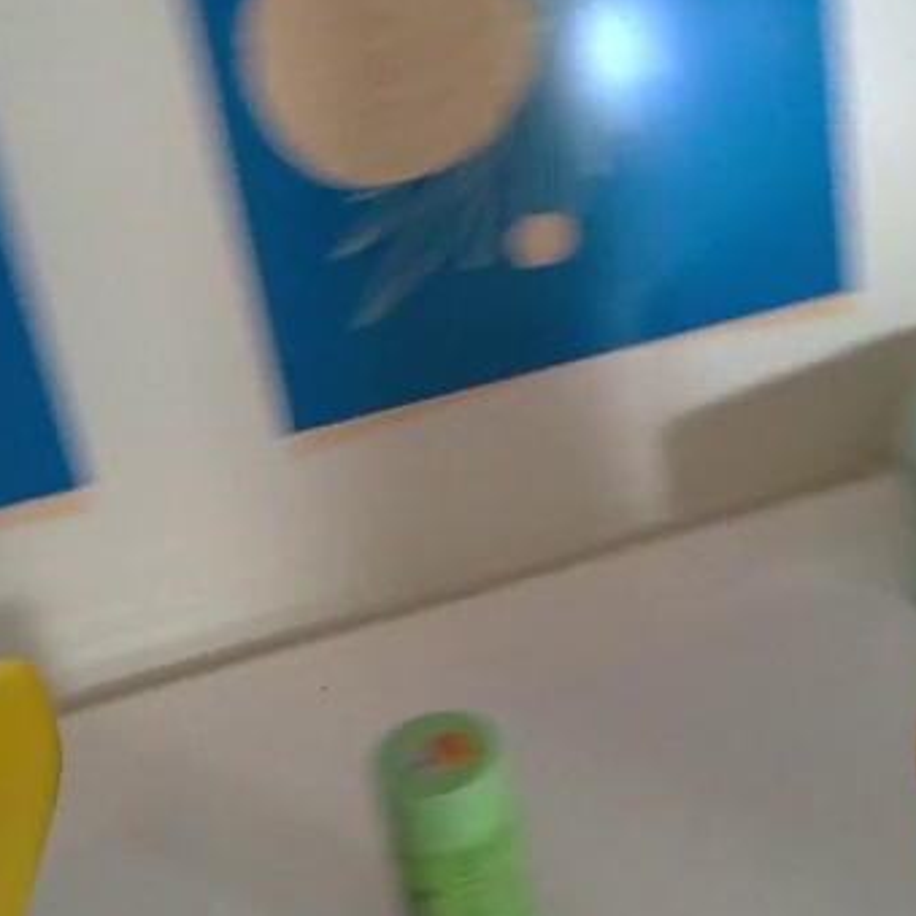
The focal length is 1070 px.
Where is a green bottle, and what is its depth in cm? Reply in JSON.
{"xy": [460, 833], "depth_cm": 38.4}
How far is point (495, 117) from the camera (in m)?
0.663
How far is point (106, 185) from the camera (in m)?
0.611
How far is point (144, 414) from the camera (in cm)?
65.1
